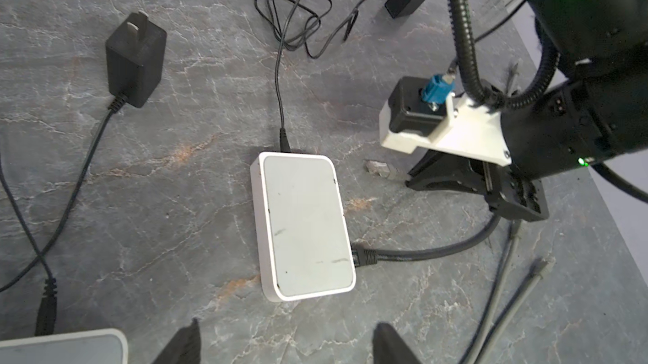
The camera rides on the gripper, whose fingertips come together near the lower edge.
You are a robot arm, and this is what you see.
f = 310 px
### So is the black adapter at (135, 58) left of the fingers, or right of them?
left

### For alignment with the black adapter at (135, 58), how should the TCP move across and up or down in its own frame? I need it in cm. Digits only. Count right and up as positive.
(-8.9, 5.8)

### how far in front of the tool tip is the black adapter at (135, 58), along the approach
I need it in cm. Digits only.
14.5

